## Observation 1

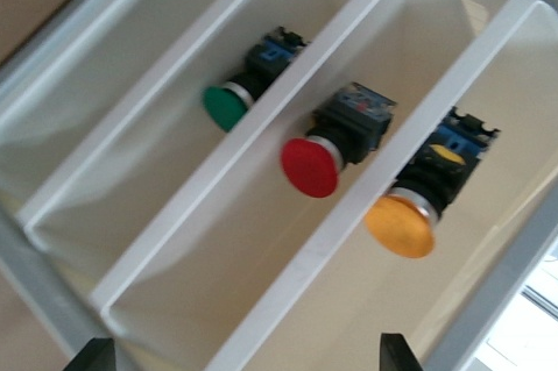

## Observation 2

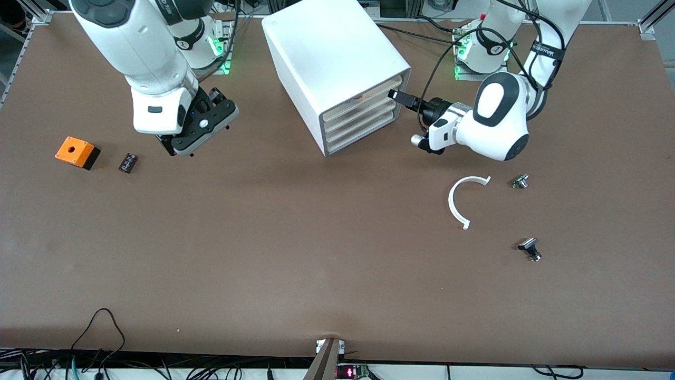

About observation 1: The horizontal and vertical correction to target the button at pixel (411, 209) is seven centimetres to the right and four centimetres up.
